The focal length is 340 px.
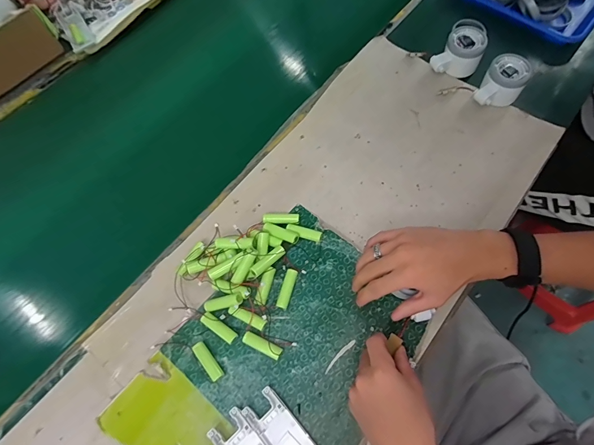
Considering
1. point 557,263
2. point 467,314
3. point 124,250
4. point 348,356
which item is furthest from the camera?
point 124,250

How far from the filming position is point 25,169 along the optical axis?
1.995ft

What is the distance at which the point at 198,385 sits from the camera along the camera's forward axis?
1.354 ft

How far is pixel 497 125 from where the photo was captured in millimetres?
483

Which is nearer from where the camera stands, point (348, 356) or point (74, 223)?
point (348, 356)

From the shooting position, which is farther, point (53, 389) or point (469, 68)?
point (469, 68)

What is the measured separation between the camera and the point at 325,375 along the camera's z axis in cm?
39.5

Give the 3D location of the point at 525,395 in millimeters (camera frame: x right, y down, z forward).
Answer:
(335, 253, 466)

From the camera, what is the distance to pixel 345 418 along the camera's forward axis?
1.229 ft

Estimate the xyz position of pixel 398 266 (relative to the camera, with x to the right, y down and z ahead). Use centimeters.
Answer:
(10.4, 4.5, 33.9)

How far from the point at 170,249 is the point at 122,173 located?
265 millimetres

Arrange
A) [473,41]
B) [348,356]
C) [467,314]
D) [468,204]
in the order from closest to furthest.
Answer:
[348,356] → [468,204] → [473,41] → [467,314]

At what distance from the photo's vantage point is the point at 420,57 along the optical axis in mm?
547

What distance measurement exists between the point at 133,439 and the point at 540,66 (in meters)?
0.77

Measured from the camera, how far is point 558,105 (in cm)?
52.2

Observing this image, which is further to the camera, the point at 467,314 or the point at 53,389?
the point at 467,314

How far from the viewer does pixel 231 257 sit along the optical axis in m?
0.45

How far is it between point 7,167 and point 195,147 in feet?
0.96

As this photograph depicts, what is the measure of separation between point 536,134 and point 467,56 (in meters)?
0.16

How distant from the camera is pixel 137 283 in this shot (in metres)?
0.48

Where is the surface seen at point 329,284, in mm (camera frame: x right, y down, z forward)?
(43, 79, 435)

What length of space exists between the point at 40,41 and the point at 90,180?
0.25 m

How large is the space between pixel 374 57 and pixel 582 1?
0.40 metres
